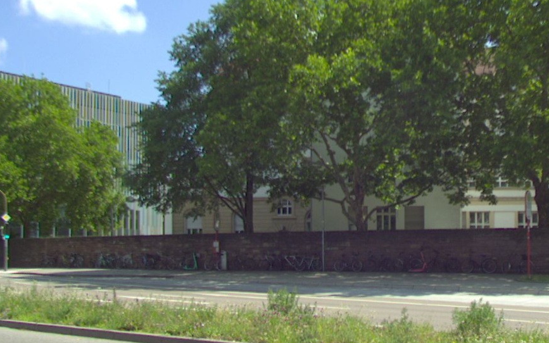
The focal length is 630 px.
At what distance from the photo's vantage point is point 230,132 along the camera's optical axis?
103 ft

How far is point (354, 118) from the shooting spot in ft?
86.9

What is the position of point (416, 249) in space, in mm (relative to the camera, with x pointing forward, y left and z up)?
(32054, -7396, -3915)

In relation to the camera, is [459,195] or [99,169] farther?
[99,169]

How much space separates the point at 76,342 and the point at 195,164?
25767 millimetres

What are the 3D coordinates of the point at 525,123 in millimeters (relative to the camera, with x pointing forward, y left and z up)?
(25444, -10368, 1965)

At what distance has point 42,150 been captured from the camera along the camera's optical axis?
53.7 meters

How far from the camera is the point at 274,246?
3700 centimetres

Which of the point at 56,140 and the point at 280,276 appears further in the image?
the point at 56,140

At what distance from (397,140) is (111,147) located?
118 ft

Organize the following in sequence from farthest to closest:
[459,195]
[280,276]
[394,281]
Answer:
[459,195], [280,276], [394,281]

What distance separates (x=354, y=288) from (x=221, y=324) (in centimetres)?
1597

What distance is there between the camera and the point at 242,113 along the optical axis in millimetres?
33608

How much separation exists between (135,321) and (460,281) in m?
18.3

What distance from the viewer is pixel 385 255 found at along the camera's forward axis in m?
33.0

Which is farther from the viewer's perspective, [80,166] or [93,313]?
[80,166]

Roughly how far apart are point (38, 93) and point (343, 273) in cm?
3445

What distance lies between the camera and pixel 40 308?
39.5 feet

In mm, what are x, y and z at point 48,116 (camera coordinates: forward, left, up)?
(52288, 17494, 4083)

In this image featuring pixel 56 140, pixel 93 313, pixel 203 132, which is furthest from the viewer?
pixel 56 140

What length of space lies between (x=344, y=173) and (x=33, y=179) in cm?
2844

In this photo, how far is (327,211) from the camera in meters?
44.7

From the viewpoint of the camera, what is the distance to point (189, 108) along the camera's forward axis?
43.0 meters
